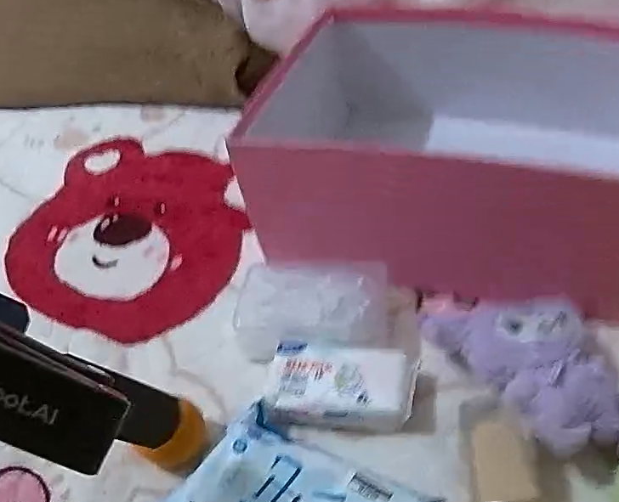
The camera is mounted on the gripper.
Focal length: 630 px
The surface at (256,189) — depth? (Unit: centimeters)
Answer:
36.2 cm
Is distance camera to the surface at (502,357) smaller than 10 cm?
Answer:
no
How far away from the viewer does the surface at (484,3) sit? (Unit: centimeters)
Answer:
48.6 cm
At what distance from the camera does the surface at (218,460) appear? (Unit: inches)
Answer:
12.0 in
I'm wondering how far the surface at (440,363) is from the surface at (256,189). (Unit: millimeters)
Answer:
141 mm
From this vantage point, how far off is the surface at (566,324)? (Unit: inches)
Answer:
12.5 in
